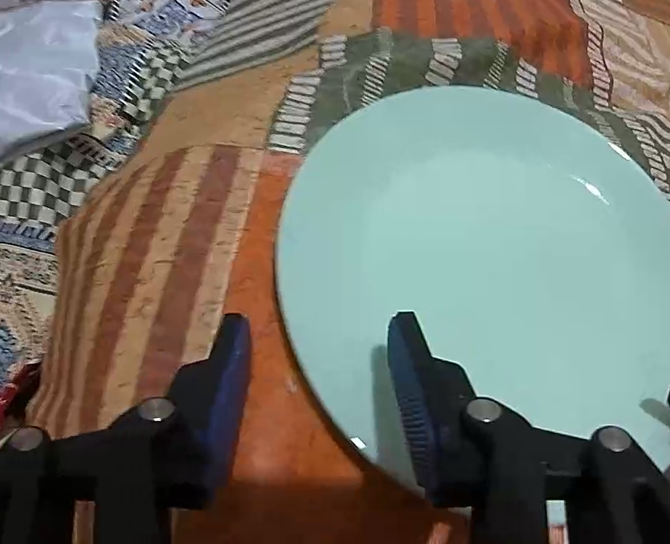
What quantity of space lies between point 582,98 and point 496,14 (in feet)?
0.271

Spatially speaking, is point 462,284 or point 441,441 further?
point 462,284

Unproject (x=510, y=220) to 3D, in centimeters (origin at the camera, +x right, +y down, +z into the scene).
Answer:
(7.0, -1.9, 16.7)

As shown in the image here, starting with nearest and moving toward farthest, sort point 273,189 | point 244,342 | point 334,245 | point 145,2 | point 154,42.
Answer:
point 244,342 → point 334,245 → point 273,189 → point 154,42 → point 145,2

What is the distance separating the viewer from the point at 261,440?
0.119 m

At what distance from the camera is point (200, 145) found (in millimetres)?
182

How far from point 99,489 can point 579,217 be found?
191 millimetres

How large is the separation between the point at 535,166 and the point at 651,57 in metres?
0.265

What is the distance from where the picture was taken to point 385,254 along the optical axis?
152 millimetres

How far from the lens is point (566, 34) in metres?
0.260

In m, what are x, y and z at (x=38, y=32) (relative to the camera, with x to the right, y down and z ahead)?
(-0.408, -0.314, 0.444)

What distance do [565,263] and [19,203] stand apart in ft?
1.428

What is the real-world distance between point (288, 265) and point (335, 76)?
0.404ft

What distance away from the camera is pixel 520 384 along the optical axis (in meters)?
0.134

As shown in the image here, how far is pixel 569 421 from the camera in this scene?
0.417ft

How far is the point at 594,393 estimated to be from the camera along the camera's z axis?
13.3cm

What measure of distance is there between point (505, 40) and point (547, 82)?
0.037 meters

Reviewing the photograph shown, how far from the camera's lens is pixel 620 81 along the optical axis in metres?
0.264

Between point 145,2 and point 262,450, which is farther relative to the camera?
point 145,2

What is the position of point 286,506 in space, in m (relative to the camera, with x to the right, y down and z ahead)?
(-0.013, 0.065, 0.110)

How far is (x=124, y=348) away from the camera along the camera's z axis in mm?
131

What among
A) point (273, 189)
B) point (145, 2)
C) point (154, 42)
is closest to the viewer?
point (273, 189)

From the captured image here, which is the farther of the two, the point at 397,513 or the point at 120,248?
the point at 120,248
